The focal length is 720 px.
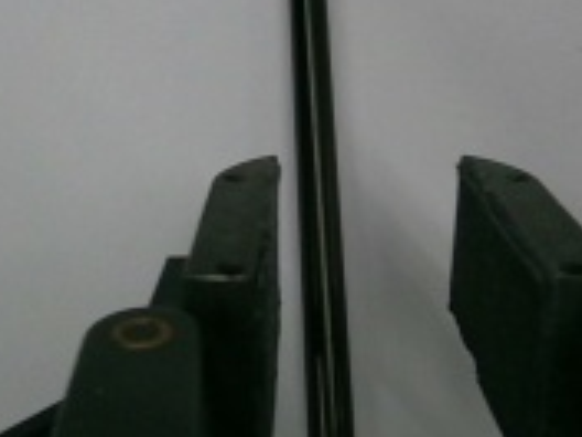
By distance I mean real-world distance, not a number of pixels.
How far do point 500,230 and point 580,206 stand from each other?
0.196ft

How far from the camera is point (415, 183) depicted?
132 millimetres

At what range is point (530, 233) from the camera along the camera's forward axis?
77 millimetres

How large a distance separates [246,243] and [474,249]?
30 millimetres

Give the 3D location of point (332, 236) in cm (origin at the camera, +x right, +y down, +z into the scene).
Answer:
(0.7, 0.3, 12.4)

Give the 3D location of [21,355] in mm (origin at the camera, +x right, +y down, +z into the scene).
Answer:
(-45, 23, 124)

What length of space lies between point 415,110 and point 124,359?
0.290ft

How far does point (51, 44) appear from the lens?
0.140 m

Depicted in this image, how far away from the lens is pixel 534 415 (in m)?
0.074

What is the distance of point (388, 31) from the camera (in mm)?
141

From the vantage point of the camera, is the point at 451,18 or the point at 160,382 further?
the point at 451,18

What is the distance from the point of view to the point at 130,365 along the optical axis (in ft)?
0.206

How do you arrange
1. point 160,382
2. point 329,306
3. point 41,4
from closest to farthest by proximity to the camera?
point 160,382 < point 329,306 < point 41,4

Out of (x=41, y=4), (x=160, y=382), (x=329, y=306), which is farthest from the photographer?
(x=41, y=4)

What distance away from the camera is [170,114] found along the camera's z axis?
136 mm

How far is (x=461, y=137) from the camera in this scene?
0.443ft

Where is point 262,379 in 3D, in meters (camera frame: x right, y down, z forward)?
(-0.003, 0.016, 0.075)

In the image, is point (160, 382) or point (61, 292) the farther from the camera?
point (61, 292)

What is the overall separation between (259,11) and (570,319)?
3.73 inches

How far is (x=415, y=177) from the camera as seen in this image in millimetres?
133

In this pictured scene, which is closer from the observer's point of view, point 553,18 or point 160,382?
point 160,382

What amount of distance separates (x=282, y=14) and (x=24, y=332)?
3.00 inches
